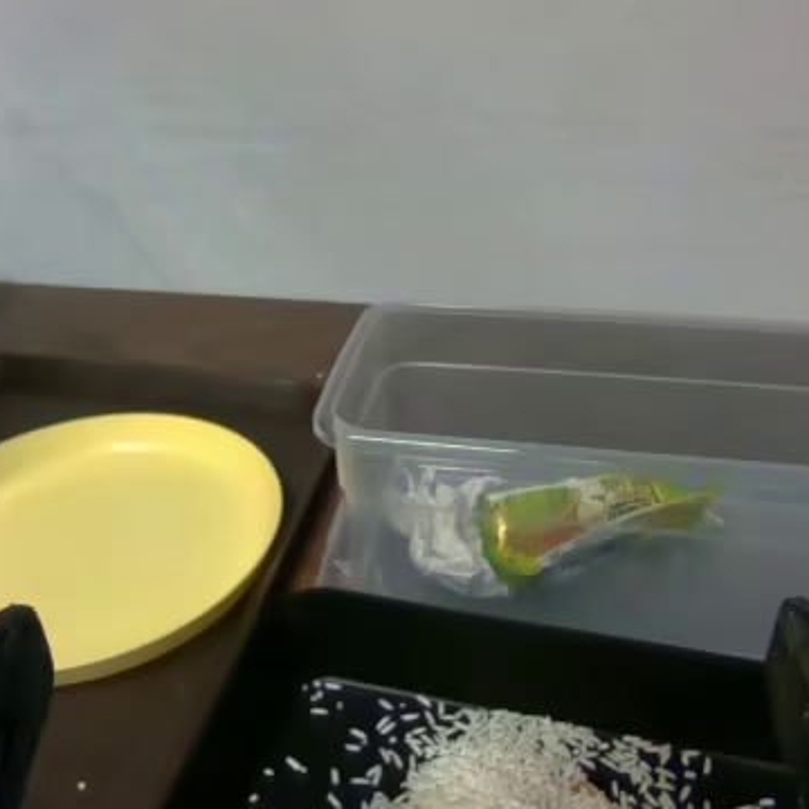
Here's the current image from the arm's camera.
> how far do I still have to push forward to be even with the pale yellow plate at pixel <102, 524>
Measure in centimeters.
Looks like 23.5 cm.
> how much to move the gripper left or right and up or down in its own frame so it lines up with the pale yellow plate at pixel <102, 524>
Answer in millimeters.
Go 148 mm left and 138 mm down.
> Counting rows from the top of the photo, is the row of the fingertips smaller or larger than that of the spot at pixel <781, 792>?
The row number is smaller for the fingertips.
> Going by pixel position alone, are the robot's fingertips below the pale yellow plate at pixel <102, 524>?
Yes.
